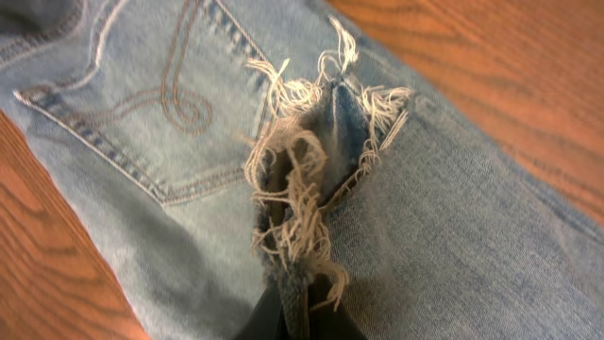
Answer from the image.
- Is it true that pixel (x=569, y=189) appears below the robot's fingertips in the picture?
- No.
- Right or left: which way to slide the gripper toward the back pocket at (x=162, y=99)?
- The back pocket at (x=162, y=99)? left.
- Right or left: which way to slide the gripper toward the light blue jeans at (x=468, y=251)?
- The light blue jeans at (x=468, y=251)? right.
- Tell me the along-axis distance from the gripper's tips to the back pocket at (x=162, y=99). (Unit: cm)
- About 13 cm along the axis.
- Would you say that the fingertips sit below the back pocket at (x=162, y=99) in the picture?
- Yes.
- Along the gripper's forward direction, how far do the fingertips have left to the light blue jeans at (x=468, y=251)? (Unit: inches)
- 3 in forward.
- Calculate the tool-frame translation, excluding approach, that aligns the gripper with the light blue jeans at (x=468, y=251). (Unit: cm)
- Go 10 cm right and 4 cm down.
